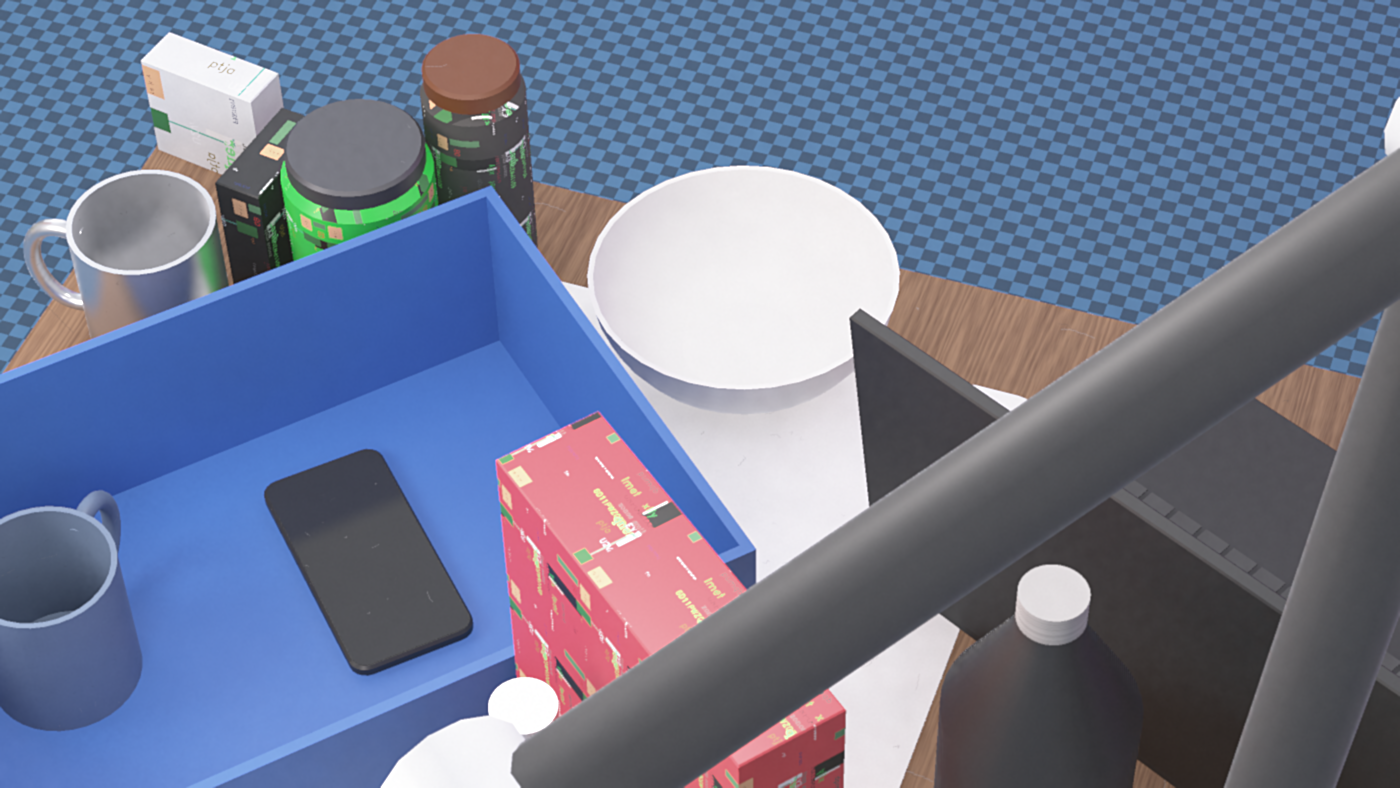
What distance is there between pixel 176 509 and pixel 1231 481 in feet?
1.921

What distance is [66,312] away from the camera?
1832 millimetres

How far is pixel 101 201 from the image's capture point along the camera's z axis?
176.6 cm

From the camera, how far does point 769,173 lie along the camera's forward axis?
1.811m

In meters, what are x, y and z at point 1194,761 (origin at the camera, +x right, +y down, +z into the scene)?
(0.248, 0.184, 1.552)

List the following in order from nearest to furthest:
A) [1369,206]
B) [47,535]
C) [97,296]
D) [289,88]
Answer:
[1369,206] → [47,535] → [97,296] → [289,88]

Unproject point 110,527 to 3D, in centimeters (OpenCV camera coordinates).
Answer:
(-31.6, 7.2, 165.9)

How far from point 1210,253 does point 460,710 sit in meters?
1.347

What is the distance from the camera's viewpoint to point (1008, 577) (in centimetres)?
157.3

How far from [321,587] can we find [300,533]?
0.134 ft

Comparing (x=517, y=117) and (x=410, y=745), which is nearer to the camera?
(x=410, y=745)

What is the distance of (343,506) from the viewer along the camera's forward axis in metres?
1.712

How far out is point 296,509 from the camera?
171.1 cm

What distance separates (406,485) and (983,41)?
129.7 cm

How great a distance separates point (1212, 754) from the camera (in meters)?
1.532

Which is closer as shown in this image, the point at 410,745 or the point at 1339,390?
the point at 410,745

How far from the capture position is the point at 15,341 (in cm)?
265.5
